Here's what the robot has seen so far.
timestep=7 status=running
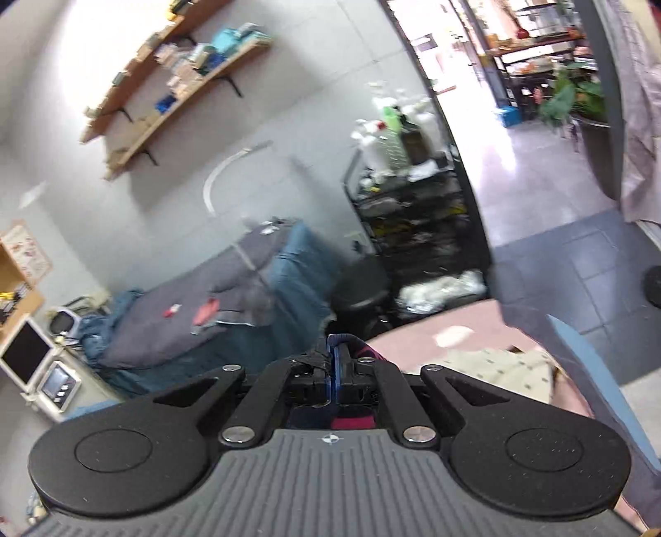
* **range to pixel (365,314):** 117.8 centimeters.
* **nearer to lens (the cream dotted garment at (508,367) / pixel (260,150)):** The cream dotted garment at (508,367).
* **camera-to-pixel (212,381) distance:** 7.9 centimeters.
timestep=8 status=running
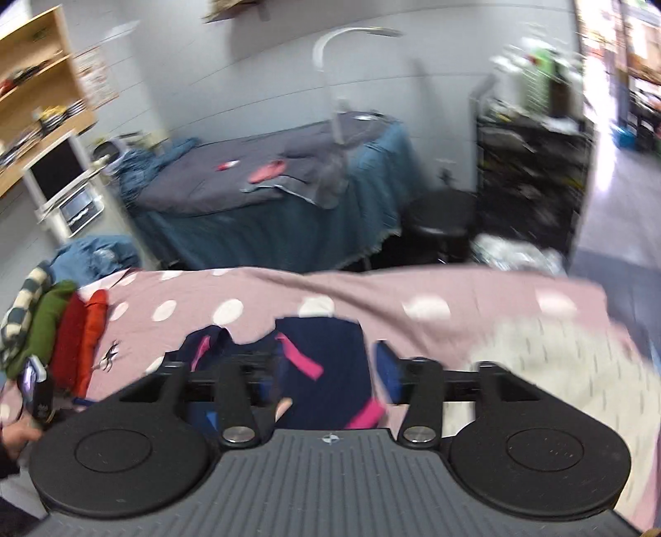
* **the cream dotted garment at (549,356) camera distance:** 25.2 centimeters.
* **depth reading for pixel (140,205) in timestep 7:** 168.6 centimeters.
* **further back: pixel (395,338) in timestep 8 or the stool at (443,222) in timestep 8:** The stool at (443,222) in timestep 8.
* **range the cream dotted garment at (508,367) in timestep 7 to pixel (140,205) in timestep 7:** 204.9 centimeters.
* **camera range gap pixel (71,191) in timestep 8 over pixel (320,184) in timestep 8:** 17.4 centimeters.
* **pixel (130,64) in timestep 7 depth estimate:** 95.3 centimeters.
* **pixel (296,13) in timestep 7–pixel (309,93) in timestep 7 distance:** 37.5 centimeters.
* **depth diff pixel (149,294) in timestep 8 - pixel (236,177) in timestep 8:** -41.8 centimeters.
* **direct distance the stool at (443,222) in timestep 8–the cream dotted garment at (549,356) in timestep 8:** 84.1 centimeters.
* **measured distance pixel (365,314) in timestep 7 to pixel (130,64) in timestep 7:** 153.5 centimeters.
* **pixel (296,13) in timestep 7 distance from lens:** 93.0 centimeters.
